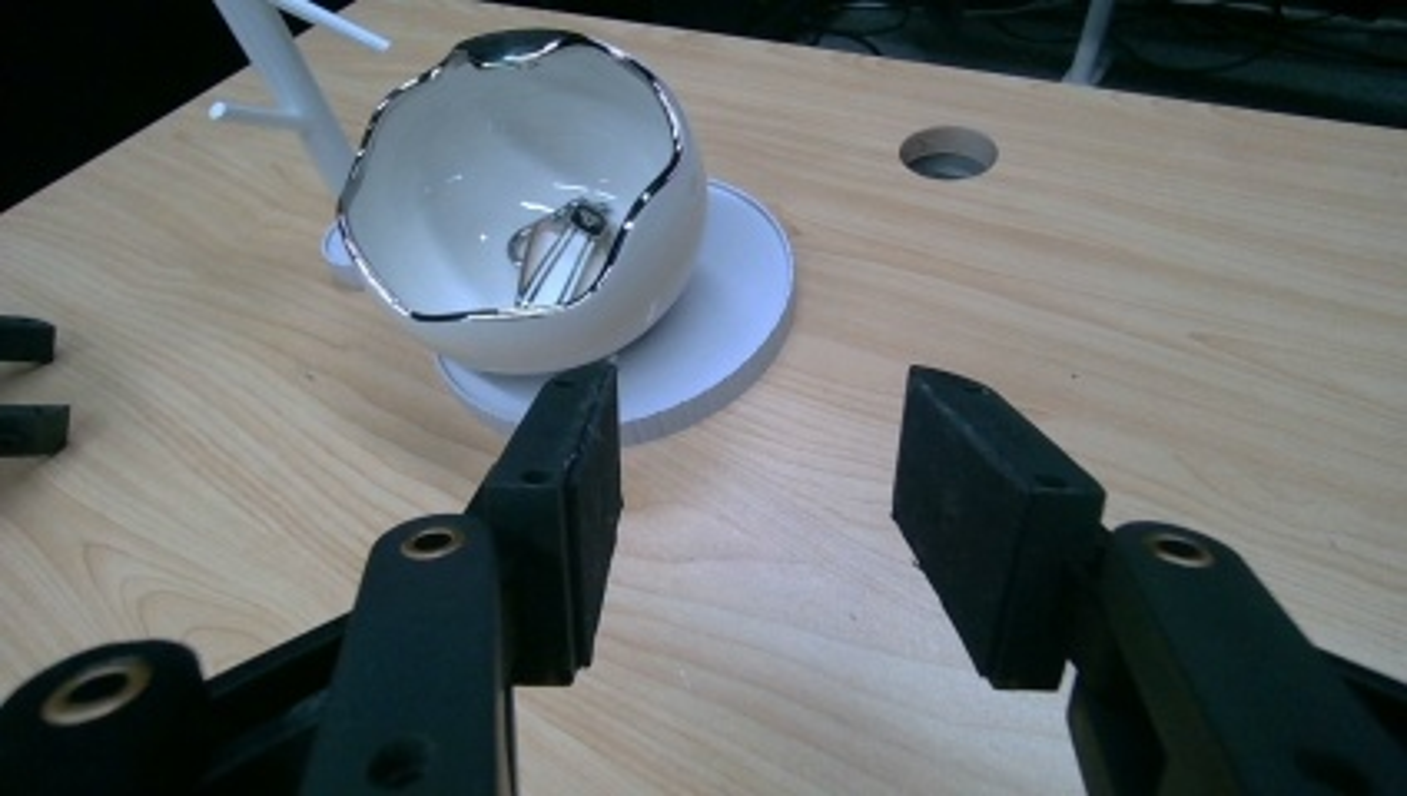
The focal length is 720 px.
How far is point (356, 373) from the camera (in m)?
0.337
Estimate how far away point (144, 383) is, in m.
0.355
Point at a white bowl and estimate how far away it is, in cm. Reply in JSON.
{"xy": [525, 197], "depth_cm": 32.7}
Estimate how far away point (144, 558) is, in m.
0.287
